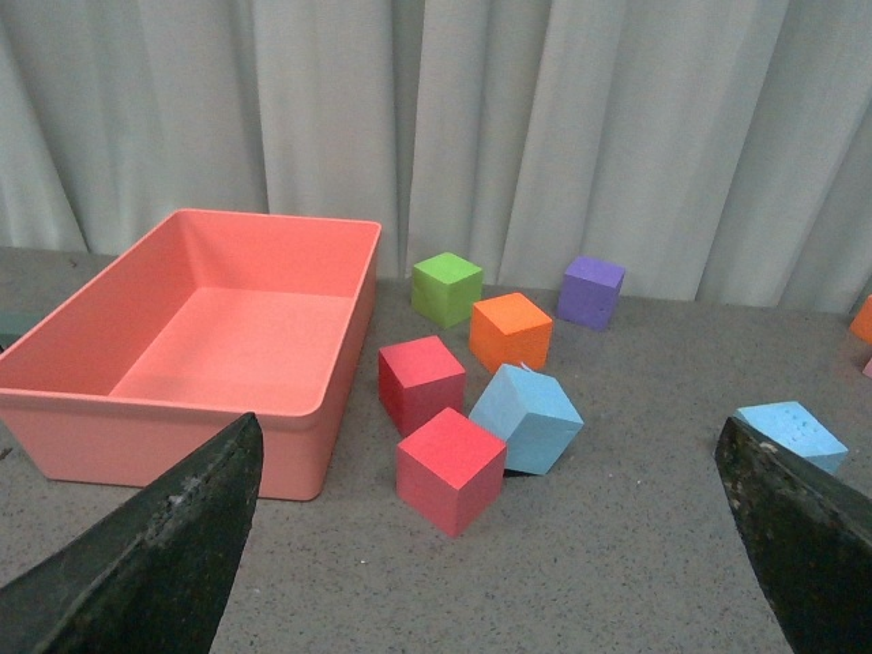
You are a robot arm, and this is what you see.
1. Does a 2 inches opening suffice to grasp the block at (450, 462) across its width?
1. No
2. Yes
1
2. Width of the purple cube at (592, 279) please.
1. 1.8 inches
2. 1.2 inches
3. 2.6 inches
3
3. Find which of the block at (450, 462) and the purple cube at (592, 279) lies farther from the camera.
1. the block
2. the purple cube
2
